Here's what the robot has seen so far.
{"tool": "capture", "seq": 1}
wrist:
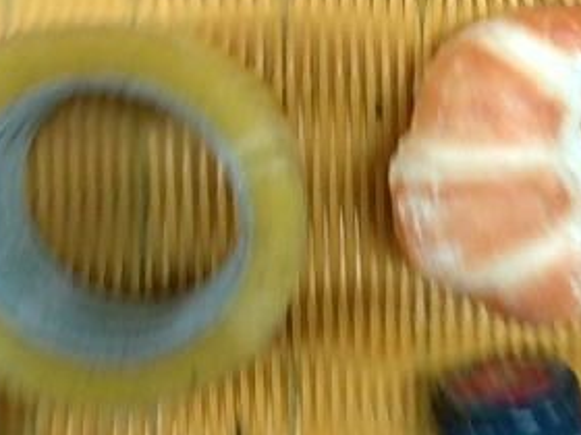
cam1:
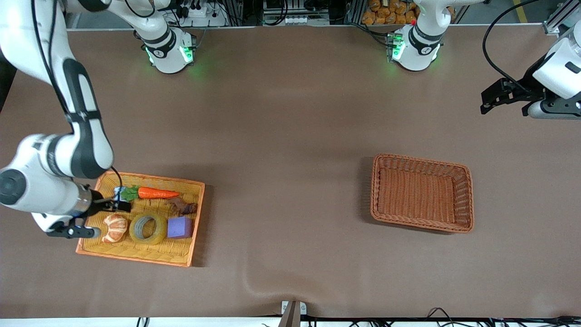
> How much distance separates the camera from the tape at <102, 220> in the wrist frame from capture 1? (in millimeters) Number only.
274
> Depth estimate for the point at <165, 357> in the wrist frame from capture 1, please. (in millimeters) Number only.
237
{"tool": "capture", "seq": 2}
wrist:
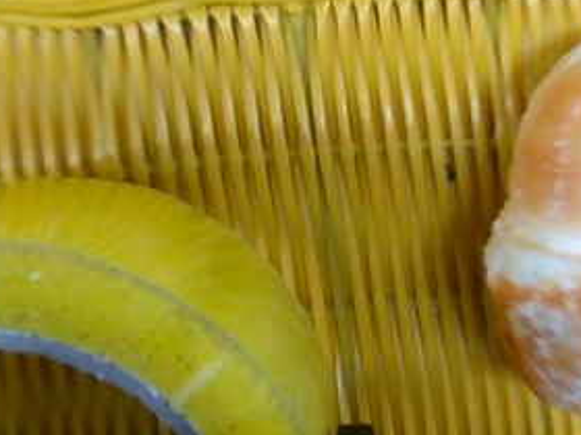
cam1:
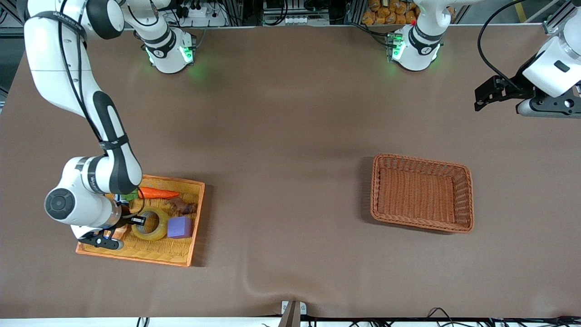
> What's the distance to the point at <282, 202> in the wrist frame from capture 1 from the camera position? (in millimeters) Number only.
224
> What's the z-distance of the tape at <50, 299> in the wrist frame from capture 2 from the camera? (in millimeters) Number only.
118
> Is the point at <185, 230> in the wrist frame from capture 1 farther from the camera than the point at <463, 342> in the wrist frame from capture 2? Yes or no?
yes
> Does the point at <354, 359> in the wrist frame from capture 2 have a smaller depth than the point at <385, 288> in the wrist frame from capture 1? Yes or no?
yes
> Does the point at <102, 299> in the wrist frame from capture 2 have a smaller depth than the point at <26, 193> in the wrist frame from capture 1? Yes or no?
yes
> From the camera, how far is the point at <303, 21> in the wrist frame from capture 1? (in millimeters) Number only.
256
